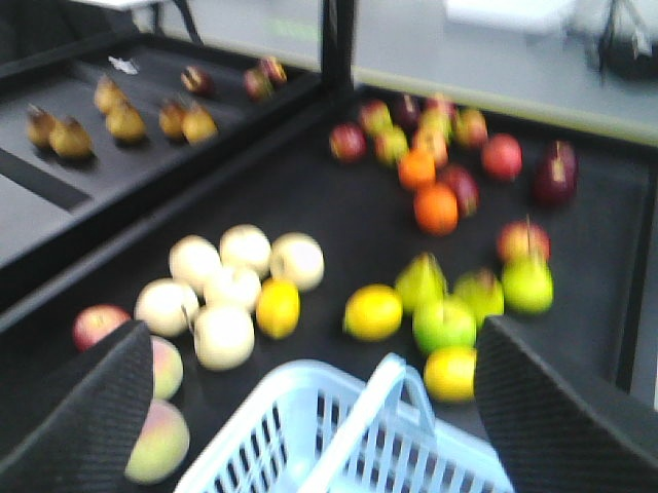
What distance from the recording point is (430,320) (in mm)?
675

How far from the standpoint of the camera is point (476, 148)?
1.157 metres

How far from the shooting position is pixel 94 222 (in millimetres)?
843

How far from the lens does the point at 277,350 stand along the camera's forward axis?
0.717m

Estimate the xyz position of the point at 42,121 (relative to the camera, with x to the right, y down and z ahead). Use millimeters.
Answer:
(-592, -225, 1106)

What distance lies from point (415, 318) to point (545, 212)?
43.0cm

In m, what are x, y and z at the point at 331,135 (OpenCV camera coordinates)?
(0.035, -0.215, 1.204)

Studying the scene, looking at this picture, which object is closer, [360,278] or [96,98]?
[360,278]

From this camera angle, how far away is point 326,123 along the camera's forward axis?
1186 millimetres

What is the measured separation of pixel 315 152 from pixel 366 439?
0.760 metres

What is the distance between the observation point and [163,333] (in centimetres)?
70.9

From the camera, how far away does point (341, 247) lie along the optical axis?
0.899 meters

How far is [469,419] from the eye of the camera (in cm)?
62.6

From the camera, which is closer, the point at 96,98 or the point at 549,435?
the point at 549,435

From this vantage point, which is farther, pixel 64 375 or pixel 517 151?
pixel 517 151

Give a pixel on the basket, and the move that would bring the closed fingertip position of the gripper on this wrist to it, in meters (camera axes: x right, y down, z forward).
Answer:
(355, 412), offset (0.026, 0.099, 0.231)

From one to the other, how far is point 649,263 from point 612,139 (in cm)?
39.1

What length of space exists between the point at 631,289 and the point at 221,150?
786 millimetres
